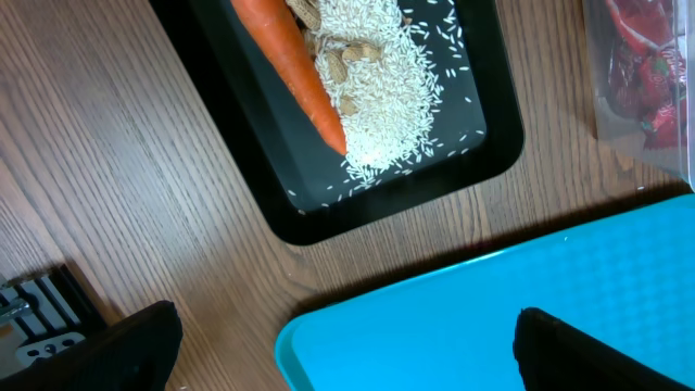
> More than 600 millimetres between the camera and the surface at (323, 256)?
nope
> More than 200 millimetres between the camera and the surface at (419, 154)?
yep
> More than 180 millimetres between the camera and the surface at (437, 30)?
yep
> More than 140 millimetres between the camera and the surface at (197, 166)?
yep
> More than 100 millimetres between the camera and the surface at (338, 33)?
yep
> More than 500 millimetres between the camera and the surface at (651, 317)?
nope
